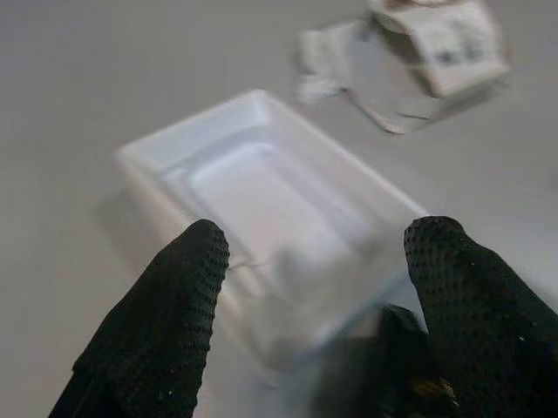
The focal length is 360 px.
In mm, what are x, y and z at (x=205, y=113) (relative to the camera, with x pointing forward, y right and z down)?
(221, -48, -60)

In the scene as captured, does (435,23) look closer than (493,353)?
No

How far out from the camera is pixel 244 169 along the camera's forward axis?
23.8 centimetres

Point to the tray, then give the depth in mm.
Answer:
(261,187), 231 mm

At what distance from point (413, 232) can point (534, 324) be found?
0.041 metres

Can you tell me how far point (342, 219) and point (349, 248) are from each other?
0.059 ft

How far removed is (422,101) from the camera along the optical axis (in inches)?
9.73

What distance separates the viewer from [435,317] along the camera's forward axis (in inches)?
3.28

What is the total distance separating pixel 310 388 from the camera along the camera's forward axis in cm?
15.8

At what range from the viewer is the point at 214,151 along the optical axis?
0.232m

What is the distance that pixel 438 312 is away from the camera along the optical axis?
82mm

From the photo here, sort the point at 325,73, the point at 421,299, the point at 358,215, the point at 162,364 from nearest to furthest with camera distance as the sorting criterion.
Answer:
the point at 162,364 < the point at 421,299 < the point at 358,215 < the point at 325,73

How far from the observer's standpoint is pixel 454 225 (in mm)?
90

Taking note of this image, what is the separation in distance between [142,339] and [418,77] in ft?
0.813

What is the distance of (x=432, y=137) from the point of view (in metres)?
0.252

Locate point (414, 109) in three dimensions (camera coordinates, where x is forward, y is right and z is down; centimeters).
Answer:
(25.2, 9.4, -7.1)

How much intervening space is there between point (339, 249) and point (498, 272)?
0.428 ft

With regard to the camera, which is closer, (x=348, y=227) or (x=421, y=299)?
(x=421, y=299)
